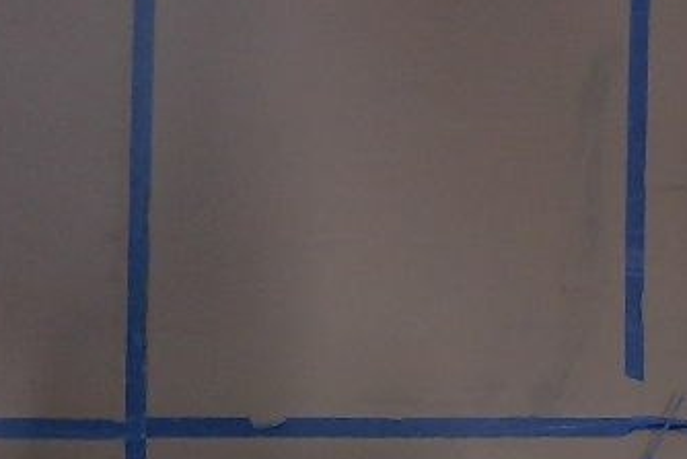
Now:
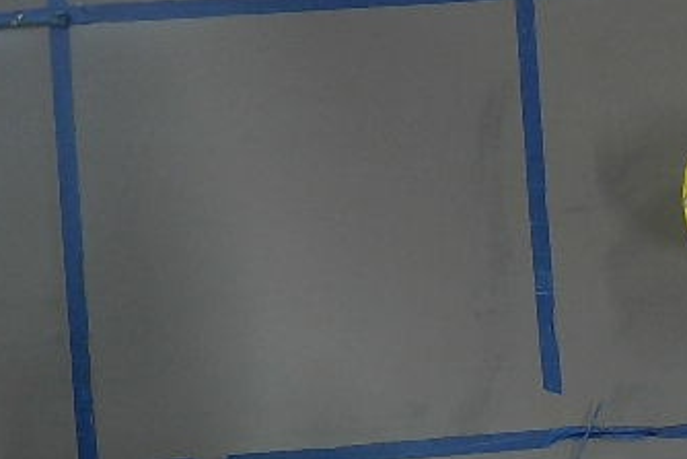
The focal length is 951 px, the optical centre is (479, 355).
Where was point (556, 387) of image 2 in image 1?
[638, 374]
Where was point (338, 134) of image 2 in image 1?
[432, 86]
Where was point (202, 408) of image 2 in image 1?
[263, 364]
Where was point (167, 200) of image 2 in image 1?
[244, 139]
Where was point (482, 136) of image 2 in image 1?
[583, 103]
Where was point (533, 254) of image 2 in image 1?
[627, 231]
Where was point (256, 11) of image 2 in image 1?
out of view
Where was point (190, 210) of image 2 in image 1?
[268, 152]
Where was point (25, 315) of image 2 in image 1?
[80, 248]
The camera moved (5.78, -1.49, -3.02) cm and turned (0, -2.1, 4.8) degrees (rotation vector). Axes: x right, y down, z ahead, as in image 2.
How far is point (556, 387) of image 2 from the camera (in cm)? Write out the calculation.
In image 1: (638, 374)
Lens distortion: small
Corrected for the turn = (638, 374) rotated by (0, 2.1, -4.8) degrees = (675, 359)
Parallax in x = 675 - 556 = 119 px
Pixels from centre = 675 - 479 = 196 px
Depth = (focal length * move right - pixels from centre * move ahead) / parallax = (951 * 5.78 - 196 * (-3.02)) / 119 = (5496.78 - (-591.92)) / 119 = 6088.7 / 119 = 51.2 cm
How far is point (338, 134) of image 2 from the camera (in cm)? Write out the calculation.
In image 1: (432, 86)
Lens distortion: small
Corrected for the turn = (432, 86) rotated by (0, 2.1, -4.8) degrees = (445, 90)
Parallax in x = 445 - 338 = 107 px
Pixels from centre = 445 - 479 = -34 px
Depth = (focal length * move right - pixels from centre * move ahead) / parallax = (951 * 5.78 - (-34) * (-3.02)) / 107 = (5496.78 - 102.68) / 107 = 5394.1 / 107 = 50.4 cm
